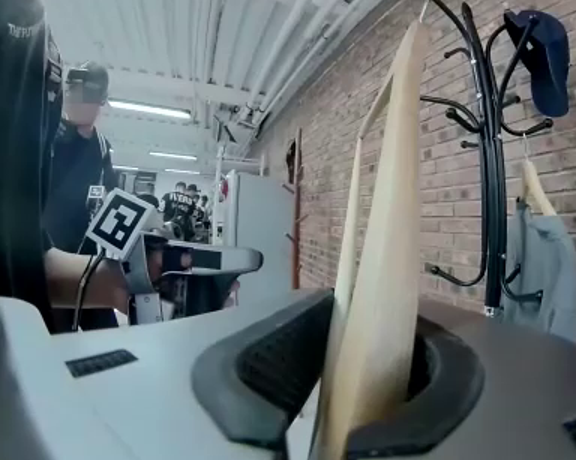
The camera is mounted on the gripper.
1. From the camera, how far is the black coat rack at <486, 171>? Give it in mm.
Approx. 339 millimetres.
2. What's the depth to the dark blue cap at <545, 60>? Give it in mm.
Approx. 202 millimetres.
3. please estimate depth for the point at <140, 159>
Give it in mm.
Approx. 3723 millimetres.
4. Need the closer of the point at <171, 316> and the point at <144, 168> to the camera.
The point at <171, 316>.
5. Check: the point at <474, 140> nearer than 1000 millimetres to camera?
Yep.
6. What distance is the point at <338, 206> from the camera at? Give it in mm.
Approx. 1435 millimetres.
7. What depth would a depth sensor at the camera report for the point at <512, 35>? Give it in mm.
Approx. 238 millimetres.
